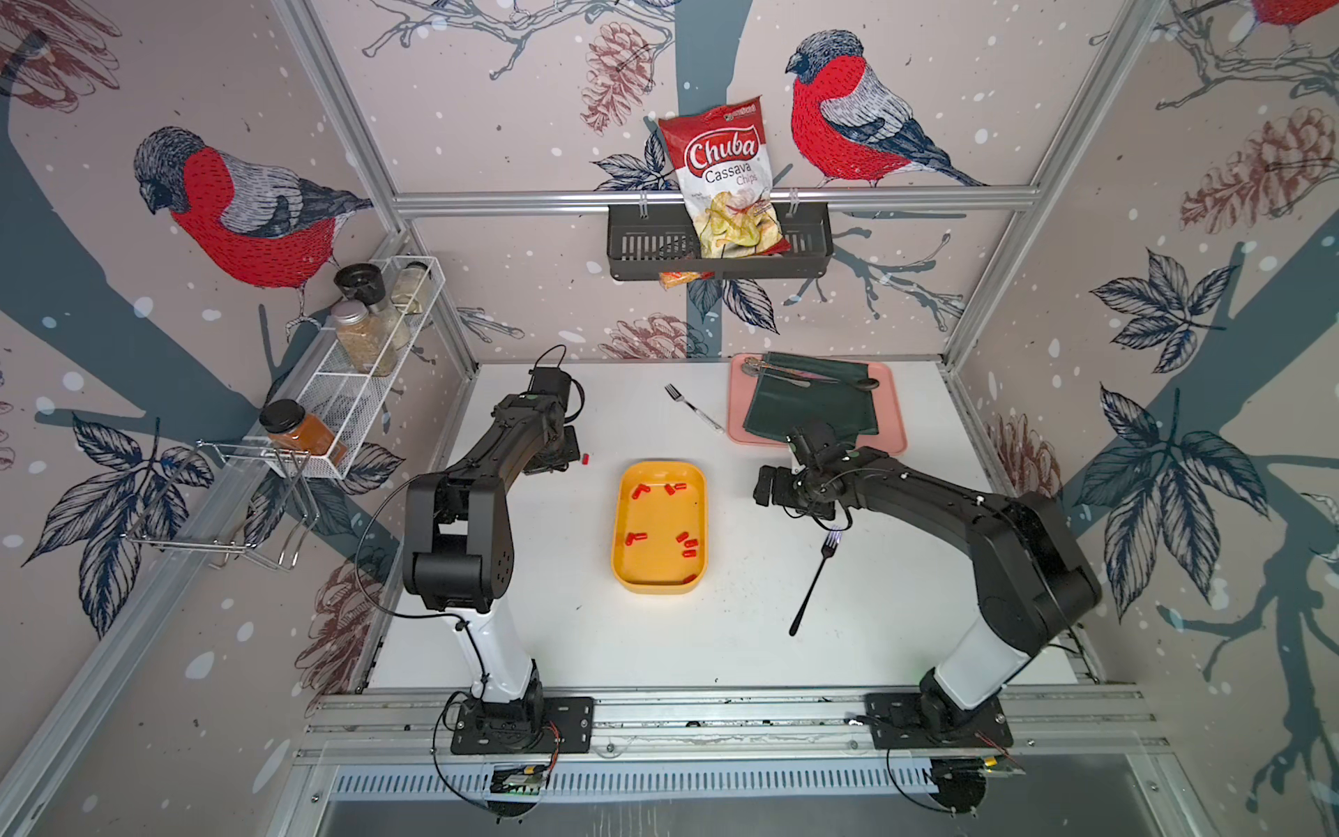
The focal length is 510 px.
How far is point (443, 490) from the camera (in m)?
0.531
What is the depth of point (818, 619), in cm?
85.4
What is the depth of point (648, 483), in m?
1.011
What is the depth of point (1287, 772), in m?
0.590
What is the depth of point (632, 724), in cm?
75.8
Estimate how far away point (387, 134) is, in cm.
88.5
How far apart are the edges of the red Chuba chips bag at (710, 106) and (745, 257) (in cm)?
24.9
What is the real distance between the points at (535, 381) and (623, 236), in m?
0.351
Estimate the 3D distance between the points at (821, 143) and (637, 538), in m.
0.792
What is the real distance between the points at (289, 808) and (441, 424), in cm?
69.3
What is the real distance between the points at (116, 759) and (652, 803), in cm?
74.2
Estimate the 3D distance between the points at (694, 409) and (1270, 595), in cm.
88.2
